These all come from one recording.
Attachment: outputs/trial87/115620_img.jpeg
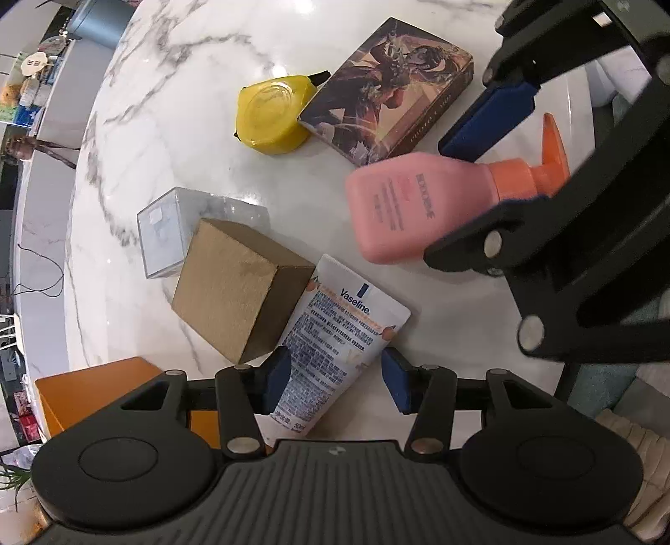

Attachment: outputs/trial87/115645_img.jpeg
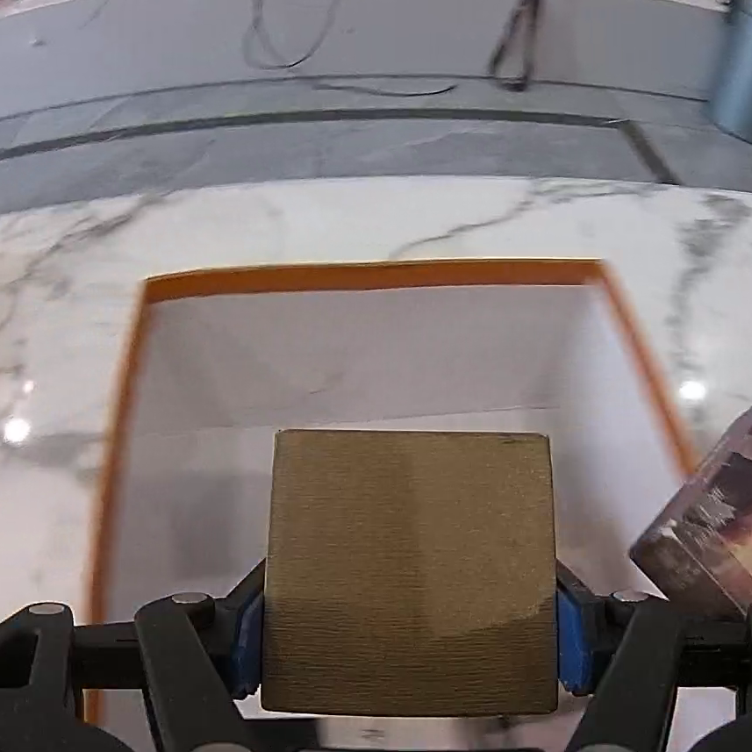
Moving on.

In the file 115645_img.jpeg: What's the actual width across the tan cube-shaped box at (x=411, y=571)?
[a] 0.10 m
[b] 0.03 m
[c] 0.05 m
c
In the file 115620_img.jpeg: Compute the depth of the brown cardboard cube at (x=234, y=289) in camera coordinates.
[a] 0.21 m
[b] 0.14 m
b
